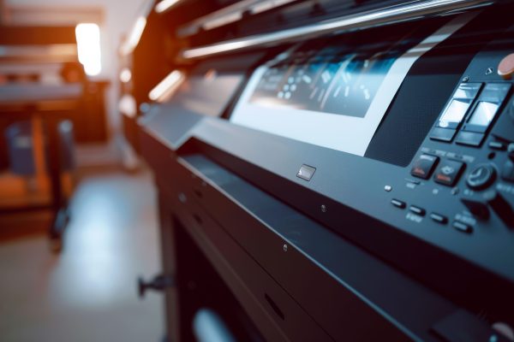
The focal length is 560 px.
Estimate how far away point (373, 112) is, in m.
0.877
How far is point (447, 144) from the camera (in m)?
0.795
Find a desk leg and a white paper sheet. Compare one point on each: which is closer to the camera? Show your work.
Desk leg: at (56, 185), depth ≈ 273.6 cm
White paper sheet: at (331, 122), depth ≈ 92.1 cm
Comparison: 92.1 < 273.6
Closer: white paper sheet
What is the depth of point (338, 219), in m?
0.848
